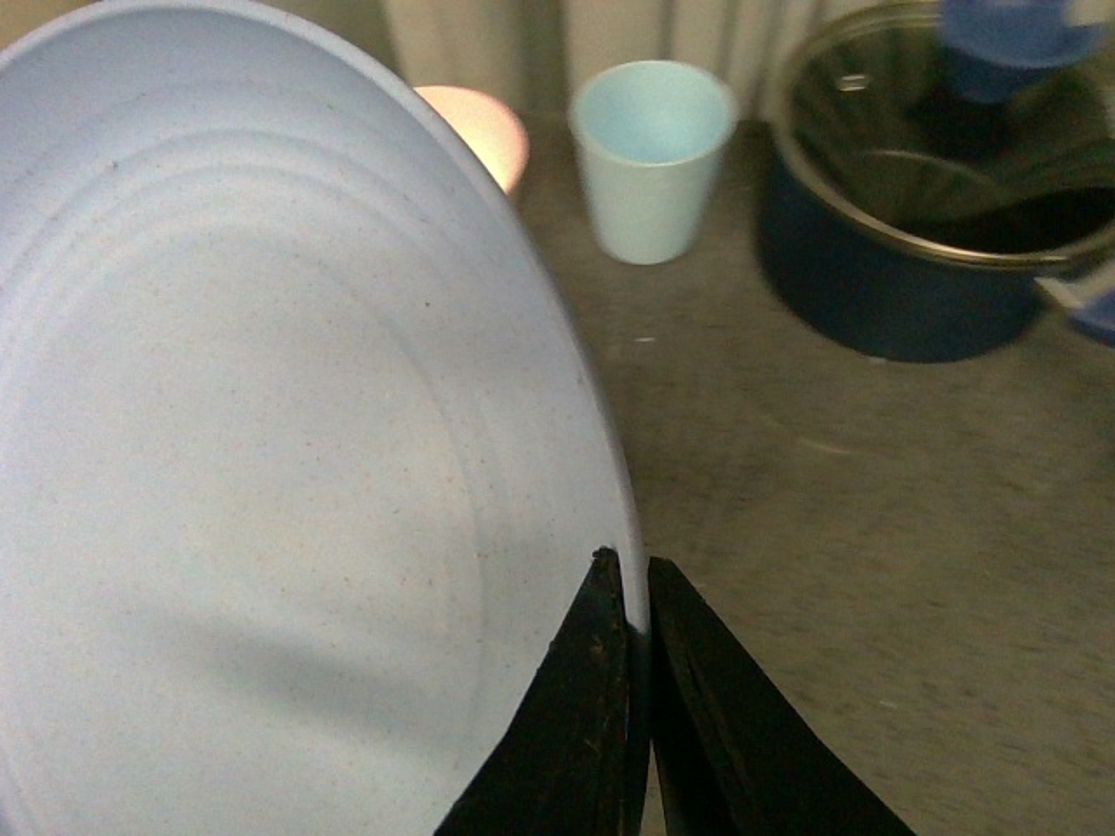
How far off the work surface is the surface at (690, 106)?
0.062 m
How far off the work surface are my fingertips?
0.213 m
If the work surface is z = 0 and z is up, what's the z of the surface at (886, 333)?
0.023 m
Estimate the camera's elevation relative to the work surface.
0.313 m
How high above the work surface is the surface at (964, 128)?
0.080 m
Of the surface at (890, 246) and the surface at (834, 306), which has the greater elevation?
The surface at (890, 246)
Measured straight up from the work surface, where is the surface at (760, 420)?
0.000 m
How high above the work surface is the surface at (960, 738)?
0.000 m
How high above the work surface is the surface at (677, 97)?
0.063 m
